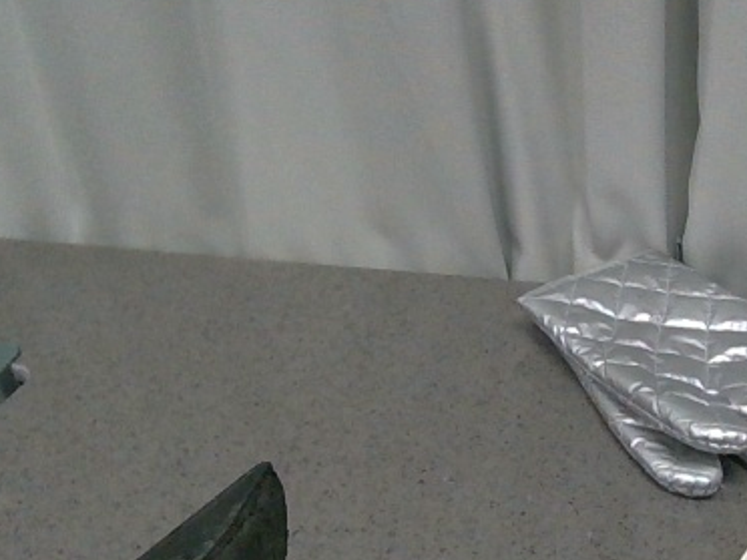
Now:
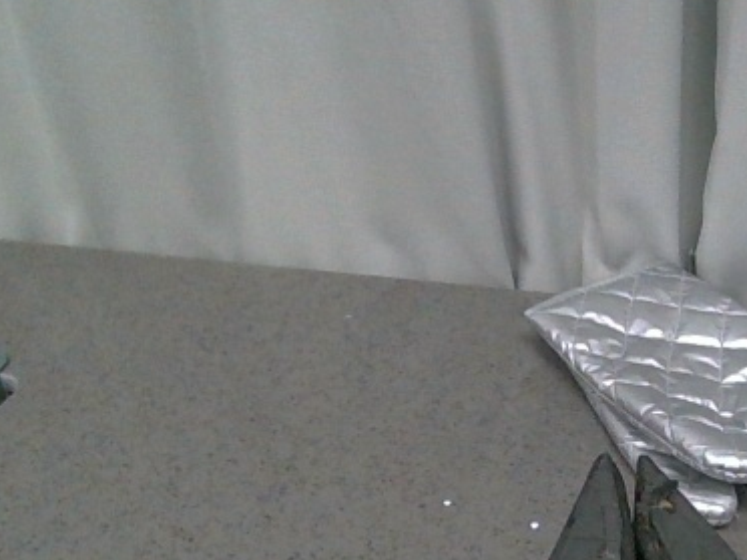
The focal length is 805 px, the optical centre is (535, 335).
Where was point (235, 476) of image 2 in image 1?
[241, 457]
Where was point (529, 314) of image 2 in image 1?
[522, 300]
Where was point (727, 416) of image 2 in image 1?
[713, 393]
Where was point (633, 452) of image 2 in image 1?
[623, 429]
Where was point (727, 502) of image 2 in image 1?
[713, 473]
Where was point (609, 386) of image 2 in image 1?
[599, 366]
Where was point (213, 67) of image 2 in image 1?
[214, 67]
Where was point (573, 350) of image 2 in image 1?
[564, 333]
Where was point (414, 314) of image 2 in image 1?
[411, 304]
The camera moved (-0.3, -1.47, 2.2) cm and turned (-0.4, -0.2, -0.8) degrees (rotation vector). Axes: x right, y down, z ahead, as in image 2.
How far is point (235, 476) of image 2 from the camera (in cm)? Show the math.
Match in image 1: (241, 457)
Lens distortion: small
Without the rotation = (241, 457) rotated by (0.4, 0.2, 0.8) degrees = (243, 447)
Disparity in y = 447 - 476 = -29 px
Pixels from centre = 447 - 335 = 112 px
Depth = (focal length * move down - pixels from centre * move ahead) / disparity = (805 * (-1.47) - 112 * 2.2) / (-29) = (-1183.35 - 246.4) / (-29) = -1429.75 / (-29) = 49.3 cm
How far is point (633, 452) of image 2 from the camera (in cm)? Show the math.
Match in image 1: (623, 429)
Lens distortion: small
Without the rotation = (623, 429) rotated by (0.4, 0.2, 0.8) degrees = (624, 425)
Disparity in y = 425 - 452 = -27 px
Pixels from centre = 425 - 335 = 90 px
Depth = (focal length * move down - pixels from centre * move ahead) / disparity = (805 * (-1.47) - 90 * 2.2) / (-27) = (-1183.35 - 198) / (-27) = -1381.35 / (-27) = 51.2 cm
